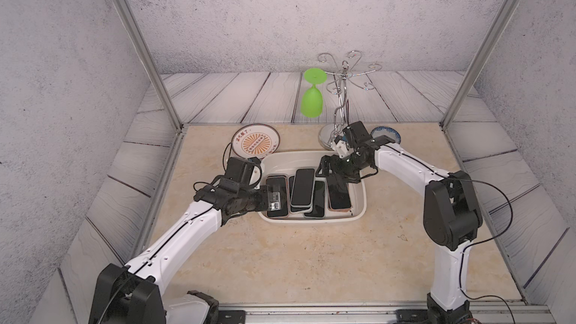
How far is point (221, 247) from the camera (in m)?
0.894
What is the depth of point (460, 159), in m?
1.171
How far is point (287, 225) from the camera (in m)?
0.930
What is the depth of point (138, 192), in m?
0.970
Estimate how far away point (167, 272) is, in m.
0.450
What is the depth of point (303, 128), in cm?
123.2
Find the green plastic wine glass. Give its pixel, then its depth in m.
(311, 106), 0.997 m
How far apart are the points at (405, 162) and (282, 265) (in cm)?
48.7
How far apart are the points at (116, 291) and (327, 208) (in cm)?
67.6
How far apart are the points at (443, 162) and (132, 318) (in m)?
1.088
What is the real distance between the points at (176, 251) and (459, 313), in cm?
62.3
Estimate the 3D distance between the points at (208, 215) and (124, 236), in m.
0.538
